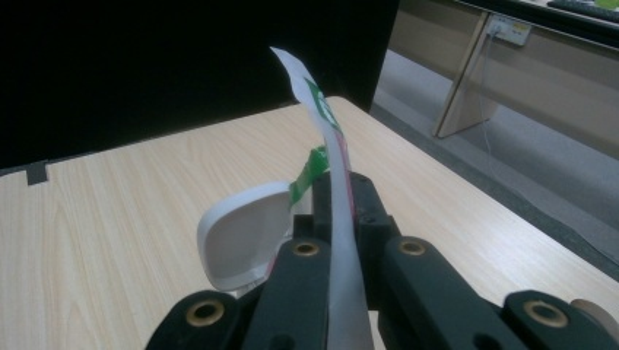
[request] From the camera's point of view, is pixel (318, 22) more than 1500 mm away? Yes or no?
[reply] no
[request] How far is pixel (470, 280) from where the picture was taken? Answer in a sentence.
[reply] The depth is 372 mm.
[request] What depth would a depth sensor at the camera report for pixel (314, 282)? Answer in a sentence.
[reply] Its depth is about 60 mm.
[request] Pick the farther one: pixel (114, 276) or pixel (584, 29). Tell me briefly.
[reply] Probably pixel (584, 29).
